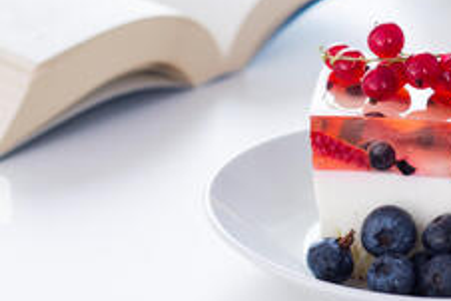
Compare the surface at [170, 144] with the blueberry at [388, 232]: which one is closer to the camera?
The blueberry at [388, 232], by the look of it.

How far off is the red currant cluster from whoever took this picture?
About 62.9 cm from the camera.

I need to know if the cake slice at [448, 166] is closer than 30 cm to the camera. Reply YES or NO.
NO

What's the distance from my viewpoint to the surface at [328, 218]?
It's about 63.6 cm away.

